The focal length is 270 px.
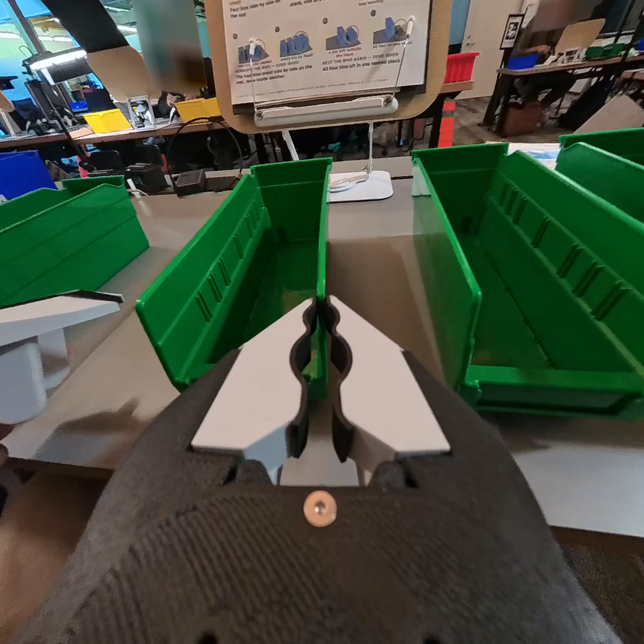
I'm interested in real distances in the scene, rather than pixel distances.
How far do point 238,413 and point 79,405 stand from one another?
0.242 metres

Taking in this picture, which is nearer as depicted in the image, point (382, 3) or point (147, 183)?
point (382, 3)

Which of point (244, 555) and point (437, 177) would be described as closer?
point (244, 555)

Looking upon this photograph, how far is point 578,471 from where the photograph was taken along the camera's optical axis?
0.517ft

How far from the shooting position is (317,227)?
38.6 cm

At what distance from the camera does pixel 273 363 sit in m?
0.088

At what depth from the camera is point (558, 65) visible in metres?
2.862

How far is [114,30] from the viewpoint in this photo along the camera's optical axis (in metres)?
1.379

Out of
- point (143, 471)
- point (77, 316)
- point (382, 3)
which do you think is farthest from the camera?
point (382, 3)

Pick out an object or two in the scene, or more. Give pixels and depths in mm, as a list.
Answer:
- grey table (369, 265): 338 mm
- white stand (362, 184): 544 mm

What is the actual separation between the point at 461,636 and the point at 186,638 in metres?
0.037

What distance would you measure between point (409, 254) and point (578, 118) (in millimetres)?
4945

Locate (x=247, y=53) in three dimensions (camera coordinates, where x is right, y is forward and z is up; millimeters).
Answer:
(-109, 395, 392)

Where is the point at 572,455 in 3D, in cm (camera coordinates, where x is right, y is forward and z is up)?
(15.2, 16.4, -8.1)

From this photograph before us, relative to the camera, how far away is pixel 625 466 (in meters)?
0.157

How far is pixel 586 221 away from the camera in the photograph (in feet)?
0.609

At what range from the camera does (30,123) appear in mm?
2081
